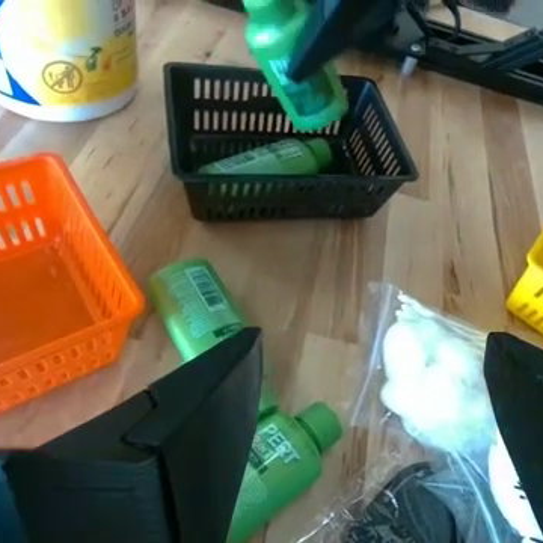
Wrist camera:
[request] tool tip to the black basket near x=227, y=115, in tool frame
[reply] 0.090 meters to the left, 0.044 meters up, 0.287 meters forward.
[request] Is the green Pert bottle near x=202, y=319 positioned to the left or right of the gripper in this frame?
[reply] Left.
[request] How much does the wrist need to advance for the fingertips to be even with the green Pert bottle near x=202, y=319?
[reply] 0.140 meters.
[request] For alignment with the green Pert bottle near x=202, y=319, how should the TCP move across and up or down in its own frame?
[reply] 0.080 meters to the left, 0.055 meters down.
